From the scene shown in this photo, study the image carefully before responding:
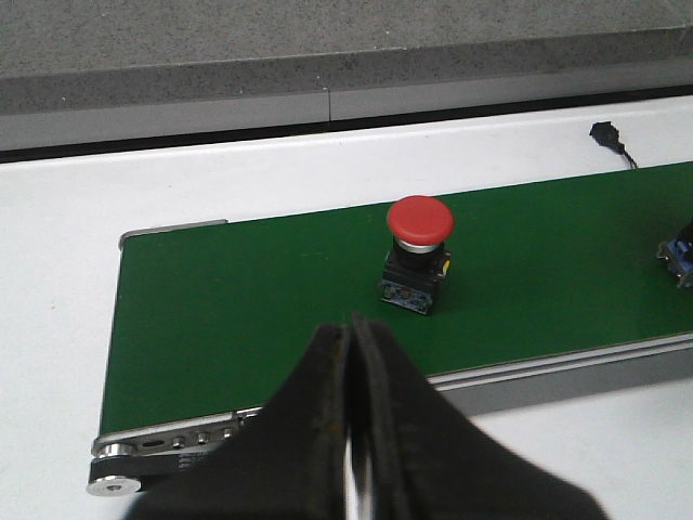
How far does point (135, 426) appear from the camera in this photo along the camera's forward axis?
0.30m

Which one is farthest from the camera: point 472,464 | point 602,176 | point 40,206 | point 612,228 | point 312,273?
point 40,206

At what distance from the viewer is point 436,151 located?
22.18 inches

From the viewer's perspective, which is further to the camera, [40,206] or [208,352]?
[40,206]

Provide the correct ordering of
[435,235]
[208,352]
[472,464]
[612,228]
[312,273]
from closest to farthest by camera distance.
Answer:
[472,464]
[435,235]
[208,352]
[312,273]
[612,228]

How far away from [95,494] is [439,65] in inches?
17.97

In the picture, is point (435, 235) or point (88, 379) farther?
point (88, 379)

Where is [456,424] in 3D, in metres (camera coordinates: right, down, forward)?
(0.015, 0.027, 0.076)

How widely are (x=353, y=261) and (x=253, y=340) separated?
90 mm

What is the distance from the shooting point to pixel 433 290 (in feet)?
1.07

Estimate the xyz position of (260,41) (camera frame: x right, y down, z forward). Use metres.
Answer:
(-0.085, -0.191, 0.523)

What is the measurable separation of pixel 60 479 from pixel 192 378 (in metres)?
0.12

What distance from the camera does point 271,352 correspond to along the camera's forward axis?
331mm

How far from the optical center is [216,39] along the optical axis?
525 millimetres

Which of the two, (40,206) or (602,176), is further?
(40,206)

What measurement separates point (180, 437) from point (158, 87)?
343 mm

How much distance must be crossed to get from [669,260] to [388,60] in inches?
12.01

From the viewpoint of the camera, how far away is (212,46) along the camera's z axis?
0.52 metres

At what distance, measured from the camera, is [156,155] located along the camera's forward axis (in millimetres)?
558

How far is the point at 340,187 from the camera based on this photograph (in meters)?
0.53

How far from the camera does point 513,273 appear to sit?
0.37 metres

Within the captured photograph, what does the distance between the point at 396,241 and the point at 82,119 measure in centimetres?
38.9

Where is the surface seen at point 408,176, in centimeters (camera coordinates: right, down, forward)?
(6.2, -6.1, 53.8)
